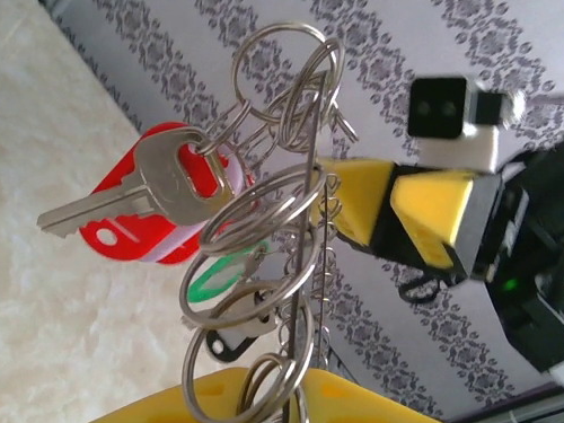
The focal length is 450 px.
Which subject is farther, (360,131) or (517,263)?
(360,131)

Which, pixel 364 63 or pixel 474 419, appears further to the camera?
pixel 474 419

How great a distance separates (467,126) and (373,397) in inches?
9.68

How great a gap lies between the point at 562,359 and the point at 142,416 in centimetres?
37.0

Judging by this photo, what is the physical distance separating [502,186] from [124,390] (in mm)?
376

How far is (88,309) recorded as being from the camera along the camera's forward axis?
439 mm

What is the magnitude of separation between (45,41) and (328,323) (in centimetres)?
63.7

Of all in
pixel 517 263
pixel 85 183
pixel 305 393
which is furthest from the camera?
pixel 85 183

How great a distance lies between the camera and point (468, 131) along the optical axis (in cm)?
28.5

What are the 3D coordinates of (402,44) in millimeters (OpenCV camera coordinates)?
(167, -232, 632)

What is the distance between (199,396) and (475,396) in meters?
0.843

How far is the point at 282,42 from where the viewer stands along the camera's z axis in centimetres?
67.0

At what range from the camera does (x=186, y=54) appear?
710 mm

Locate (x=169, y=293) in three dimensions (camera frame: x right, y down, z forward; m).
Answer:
(-0.142, 0.104, 0.552)

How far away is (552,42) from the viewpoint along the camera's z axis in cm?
59.0

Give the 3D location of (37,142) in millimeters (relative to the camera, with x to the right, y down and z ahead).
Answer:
(-283, -80, 504)

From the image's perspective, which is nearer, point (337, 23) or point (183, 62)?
point (337, 23)

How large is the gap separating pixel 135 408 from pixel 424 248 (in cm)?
20.4

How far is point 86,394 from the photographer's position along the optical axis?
38.8cm

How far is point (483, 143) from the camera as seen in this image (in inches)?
11.32

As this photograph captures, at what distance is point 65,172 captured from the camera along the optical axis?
0.517m

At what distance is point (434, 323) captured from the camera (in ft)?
2.476

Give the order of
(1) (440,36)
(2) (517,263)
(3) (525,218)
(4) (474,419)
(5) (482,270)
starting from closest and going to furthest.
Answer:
(5) (482,270), (3) (525,218), (2) (517,263), (1) (440,36), (4) (474,419)
